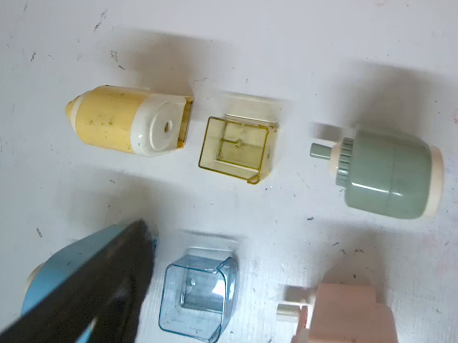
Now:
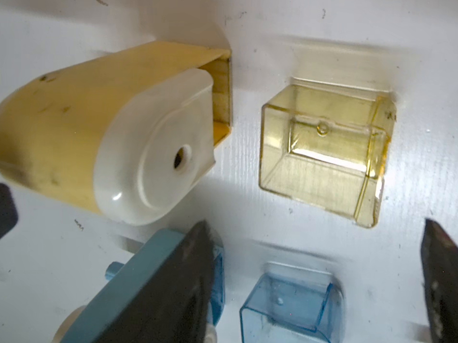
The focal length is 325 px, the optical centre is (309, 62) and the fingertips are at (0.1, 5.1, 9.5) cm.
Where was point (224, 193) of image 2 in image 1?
[168, 194]
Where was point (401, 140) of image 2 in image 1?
[279, 150]
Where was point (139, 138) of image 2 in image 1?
[156, 107]
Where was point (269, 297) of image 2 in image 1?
[187, 263]
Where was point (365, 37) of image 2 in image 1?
[266, 93]
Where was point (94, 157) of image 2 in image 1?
[135, 111]
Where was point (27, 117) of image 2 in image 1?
[99, 98]
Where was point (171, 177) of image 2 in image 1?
[162, 136]
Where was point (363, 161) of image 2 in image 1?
[258, 163]
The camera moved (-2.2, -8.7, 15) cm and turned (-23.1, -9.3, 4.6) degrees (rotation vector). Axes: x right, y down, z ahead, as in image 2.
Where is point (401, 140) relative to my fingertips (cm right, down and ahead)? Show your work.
Match in image 1: (279, 150)
Lens distortion: small
Without the rotation = (279, 150) rotated by (23.1, 9.3, -4.6) degrees = (334, 16)
Parallax in y = 16 - 140 = -124 px
Pixels from centre = 16 - 62 = -46 px
Depth = (focal length · move down - pixels from centre · move ahead) / parallax = (325 · (-8.7) - (-46) · 15) / (-124) = (-2827.5 - (-690)) / (-124) = -2137.5 / (-124) = 17.2 cm
Right of the camera ≈ 4.9 cm
Down from the camera ≈ 3.9 cm
From the fingertips = (right, down, depth) - fingertips = (4.9, 3.9, 17.2) - (0.1, 5.1, 9.5) = (4.8, -1.2, 7.7) cm
Is that point where the fingertips would close? no
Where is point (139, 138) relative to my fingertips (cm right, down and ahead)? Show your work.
Match in image 1: (156, 107)
Lens distortion: small
Without the rotation = (156, 107) rotated by (23.1, 9.3, -4.6) degrees = (213, -15)
Parallax in y = -15 - 138 = -153 px
Pixels from centre = -15 - 62 = -77 px
Depth = (focal length · move down - pixels from centre · move ahead) / parallax = (325 · (-8.7) - (-77) · 15) / (-153) = (-2827.5 - (-1155)) / (-153) = -1672.5 / (-153) = 10.9 cm
Right of the camera = (x - centre x) · depth / focal length = (139 - 309) · 10.9 / 325 = -5.7 cm
Down from the camera = (y - centre y) · depth / focal length = (138 - 62) · 10.9 / 325 = 2.5 cm
From the fingertips = (right, down, depth) - fingertips = (-5.7, 2.5, 10.9) - (0.1, 5.1, 9.5) = (-5.8, -2.6, 1.4) cm
Is that point where the fingertips would close? no
